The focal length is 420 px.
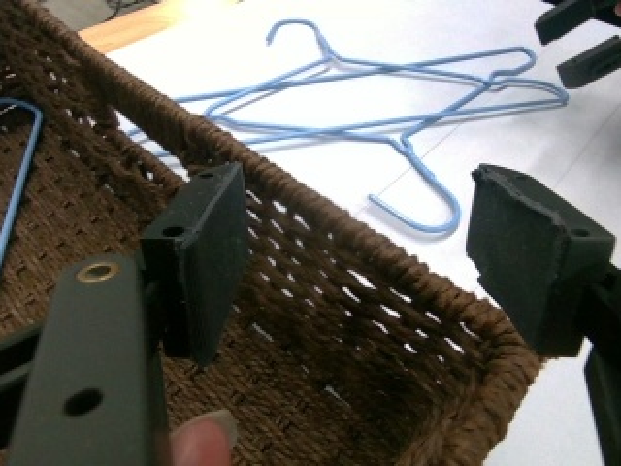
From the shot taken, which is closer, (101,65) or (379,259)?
(379,259)

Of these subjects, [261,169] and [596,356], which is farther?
[261,169]

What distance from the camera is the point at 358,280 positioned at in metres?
0.145

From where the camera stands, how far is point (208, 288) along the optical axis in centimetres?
8.7

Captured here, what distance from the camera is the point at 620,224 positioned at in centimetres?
29.0

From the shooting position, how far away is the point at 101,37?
462mm

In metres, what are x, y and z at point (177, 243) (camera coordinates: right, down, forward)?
(-0.024, 0.002, 0.078)

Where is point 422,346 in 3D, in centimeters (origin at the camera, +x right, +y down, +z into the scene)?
(3.7, 3.7, 13.7)

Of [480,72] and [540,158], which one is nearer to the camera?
[540,158]

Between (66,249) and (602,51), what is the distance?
374 millimetres

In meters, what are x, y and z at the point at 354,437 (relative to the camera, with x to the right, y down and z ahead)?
(0.021, 0.098, 0.199)

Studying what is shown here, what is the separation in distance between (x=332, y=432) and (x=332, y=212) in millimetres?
120

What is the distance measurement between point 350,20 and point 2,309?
41.7 cm

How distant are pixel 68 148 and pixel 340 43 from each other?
0.273 metres

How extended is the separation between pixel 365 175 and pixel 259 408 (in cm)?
18.0

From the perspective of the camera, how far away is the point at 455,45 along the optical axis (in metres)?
0.437

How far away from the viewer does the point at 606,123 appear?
14.28 inches

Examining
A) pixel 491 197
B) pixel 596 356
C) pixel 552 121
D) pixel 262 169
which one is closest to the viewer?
pixel 596 356

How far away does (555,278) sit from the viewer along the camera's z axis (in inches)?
3.06

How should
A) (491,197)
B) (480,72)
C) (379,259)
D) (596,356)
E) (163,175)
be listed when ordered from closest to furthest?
(596,356) → (491,197) → (379,259) → (163,175) → (480,72)

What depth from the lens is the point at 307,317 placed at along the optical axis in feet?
0.593

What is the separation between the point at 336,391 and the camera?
213 millimetres
